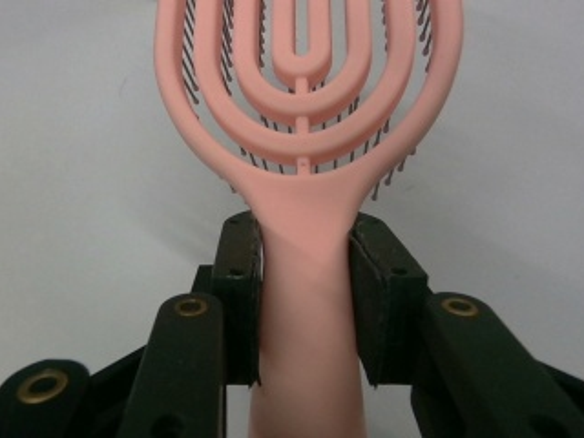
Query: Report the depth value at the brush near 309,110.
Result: Somewhere near 8.7 cm.
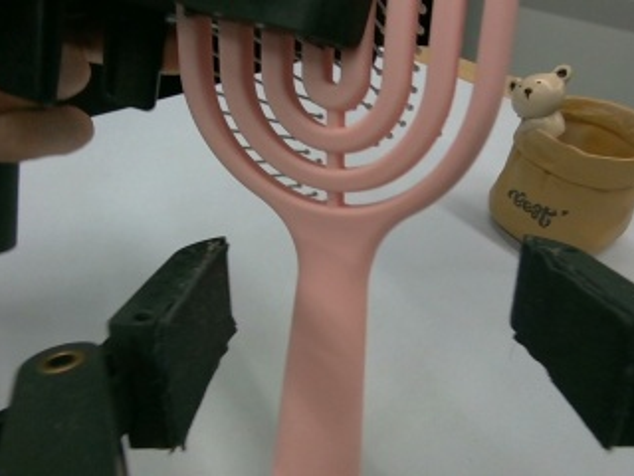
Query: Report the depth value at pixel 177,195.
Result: Somewhere near 35.0 cm.
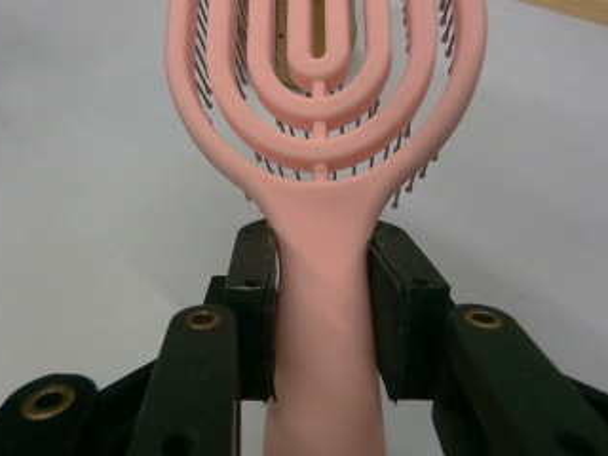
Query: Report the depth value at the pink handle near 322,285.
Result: Somewhere near 8.4 cm.
